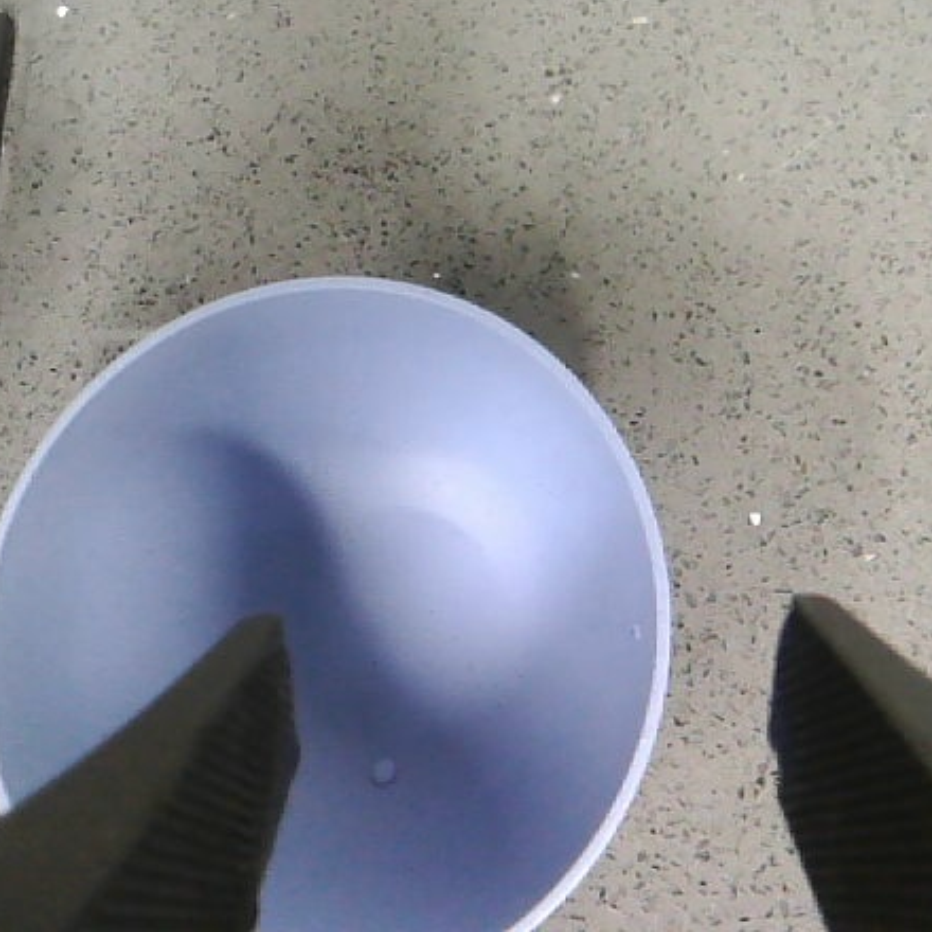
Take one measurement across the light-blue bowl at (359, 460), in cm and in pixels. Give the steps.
Real size ≈ 15.0 cm
Opposite edges: (32, 458), (648, 751)
Size in the image = √((648 - 32)² + (751 - 458)²) = 682 px
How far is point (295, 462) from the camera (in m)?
0.293
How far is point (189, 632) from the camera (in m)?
0.268
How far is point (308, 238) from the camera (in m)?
0.325
